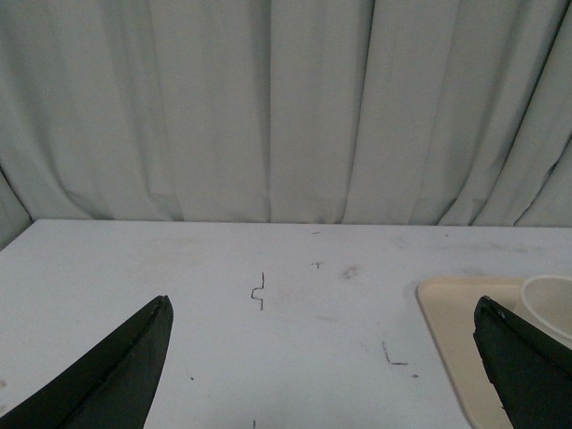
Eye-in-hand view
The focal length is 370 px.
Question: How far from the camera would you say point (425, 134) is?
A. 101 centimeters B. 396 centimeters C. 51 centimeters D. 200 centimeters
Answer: C.

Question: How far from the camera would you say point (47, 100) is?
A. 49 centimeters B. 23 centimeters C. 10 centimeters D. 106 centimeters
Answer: A.

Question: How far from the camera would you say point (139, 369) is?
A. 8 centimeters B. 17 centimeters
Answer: A.

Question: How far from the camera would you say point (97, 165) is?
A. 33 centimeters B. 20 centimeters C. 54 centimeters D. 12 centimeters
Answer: C.

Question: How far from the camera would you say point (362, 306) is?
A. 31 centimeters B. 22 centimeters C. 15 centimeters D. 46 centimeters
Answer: D.

